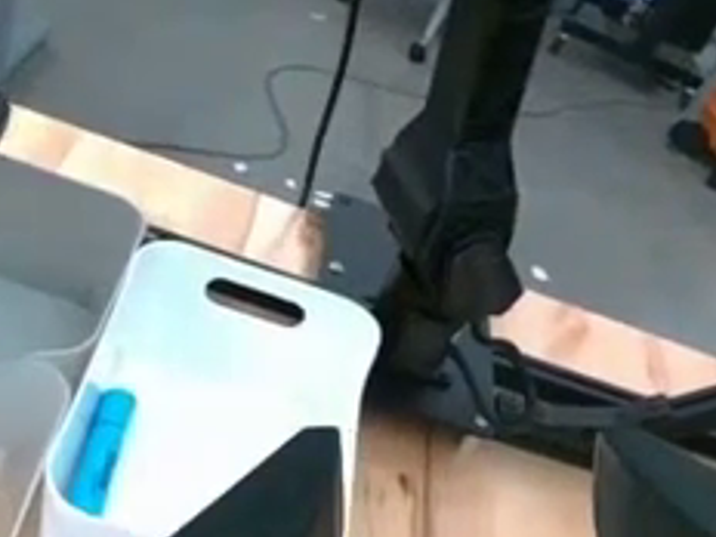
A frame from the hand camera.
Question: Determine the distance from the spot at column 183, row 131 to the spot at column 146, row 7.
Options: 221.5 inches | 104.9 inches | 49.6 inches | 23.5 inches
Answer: 23.5 inches

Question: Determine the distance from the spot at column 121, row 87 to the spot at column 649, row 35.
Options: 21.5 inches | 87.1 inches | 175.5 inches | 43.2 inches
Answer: 87.1 inches

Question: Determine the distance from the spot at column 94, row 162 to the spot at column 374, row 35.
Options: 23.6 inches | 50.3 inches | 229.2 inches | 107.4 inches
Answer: 107.4 inches

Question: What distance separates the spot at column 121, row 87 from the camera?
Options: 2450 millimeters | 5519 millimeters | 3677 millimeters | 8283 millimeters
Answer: 2450 millimeters

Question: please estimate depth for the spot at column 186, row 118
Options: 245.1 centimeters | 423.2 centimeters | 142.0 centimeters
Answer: 245.1 centimeters

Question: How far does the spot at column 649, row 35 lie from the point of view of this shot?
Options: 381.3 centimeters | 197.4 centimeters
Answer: 381.3 centimeters

